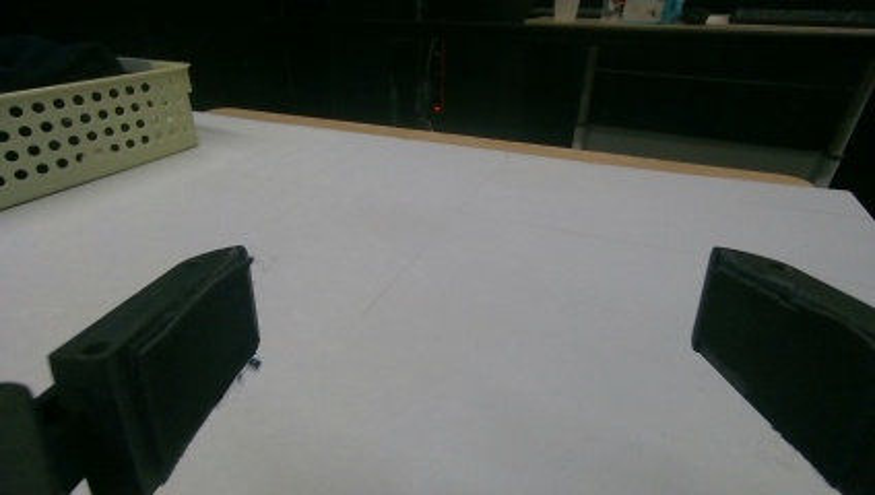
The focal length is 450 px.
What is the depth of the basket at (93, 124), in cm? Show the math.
True size ~ 7.7 cm
Edges: (77, 84), (105, 174)
Size in the image = sqrt((105 - 77)**2 + (174 - 84)**2) = 94 px
Depth = focal length * true size / size in the image = 450 * 7.7 / 94 = 36.9 cm
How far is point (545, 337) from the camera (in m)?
0.22
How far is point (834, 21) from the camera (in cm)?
104.2
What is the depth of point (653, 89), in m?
1.49
